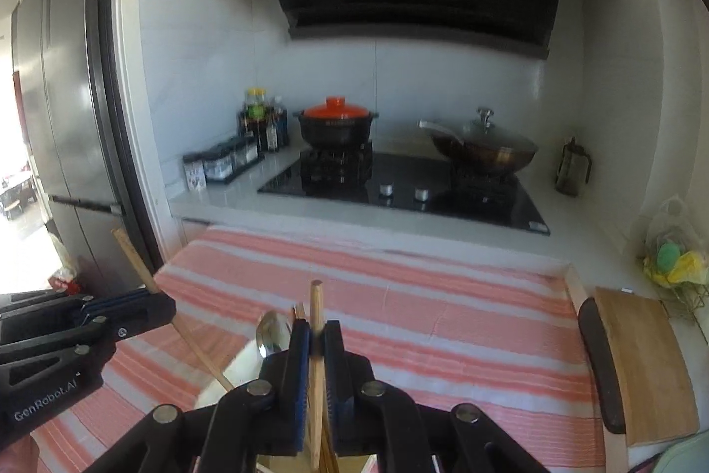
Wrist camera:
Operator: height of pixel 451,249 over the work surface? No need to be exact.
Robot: Roughly 30 mm.
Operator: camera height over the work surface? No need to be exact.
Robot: Roughly 369 mm.
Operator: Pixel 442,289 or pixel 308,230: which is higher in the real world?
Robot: Pixel 308,230.
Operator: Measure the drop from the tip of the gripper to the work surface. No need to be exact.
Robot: Roughly 267 mm.
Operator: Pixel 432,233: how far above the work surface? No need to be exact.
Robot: Roughly 50 mm.
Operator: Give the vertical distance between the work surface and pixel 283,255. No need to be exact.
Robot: Roughly 0 mm.
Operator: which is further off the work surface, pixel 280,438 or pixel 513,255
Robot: Pixel 280,438.
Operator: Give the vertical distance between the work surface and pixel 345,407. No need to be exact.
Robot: Roughly 293 mm.
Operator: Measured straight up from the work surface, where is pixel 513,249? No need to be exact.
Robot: Roughly 51 mm.
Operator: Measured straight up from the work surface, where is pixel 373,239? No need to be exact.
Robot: Roughly 24 mm.
